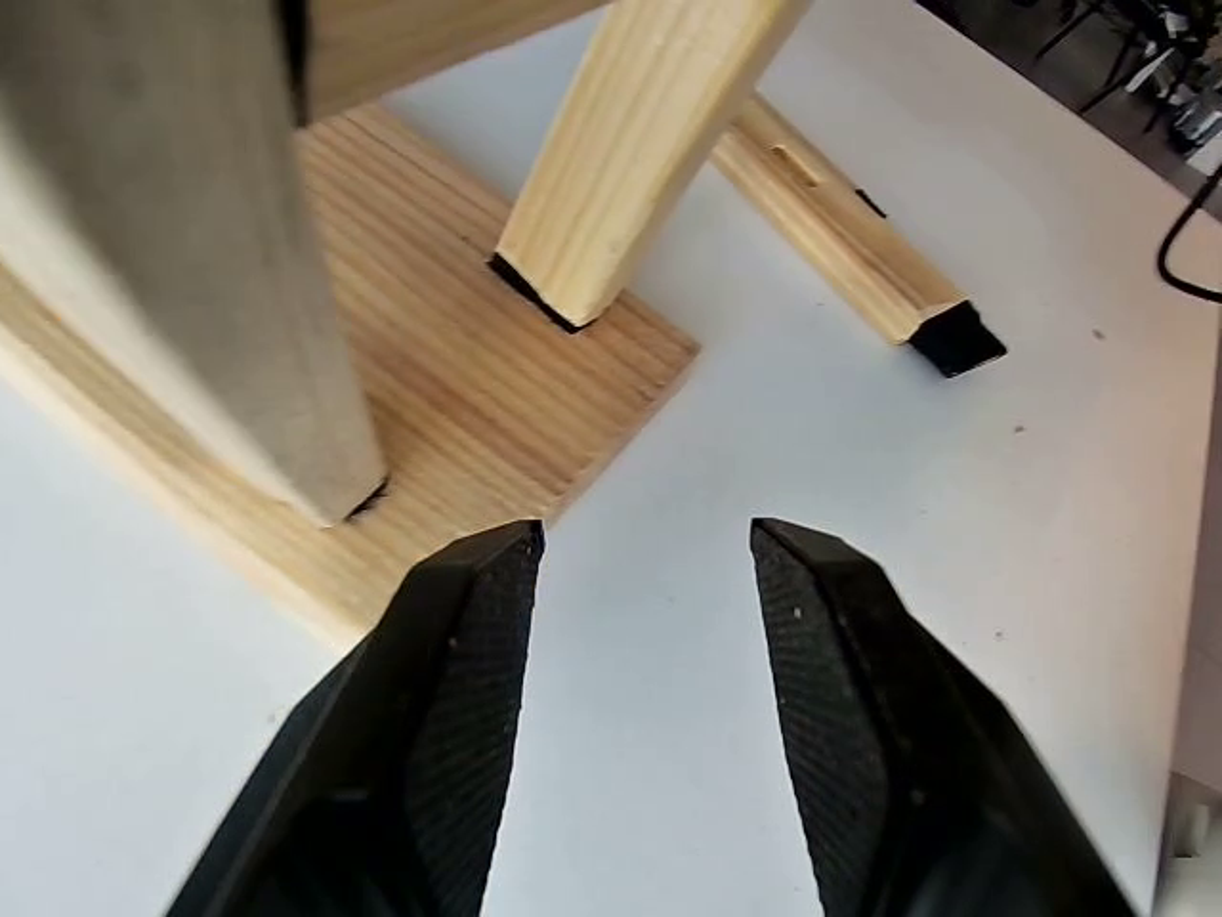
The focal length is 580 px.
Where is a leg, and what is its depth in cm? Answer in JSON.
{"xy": [669, 71], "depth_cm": 12.5}
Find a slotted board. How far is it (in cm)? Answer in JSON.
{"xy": [503, 411], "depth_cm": 17.5}
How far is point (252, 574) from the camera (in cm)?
14.8
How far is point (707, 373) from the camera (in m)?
0.23
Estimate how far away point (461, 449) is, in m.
0.17
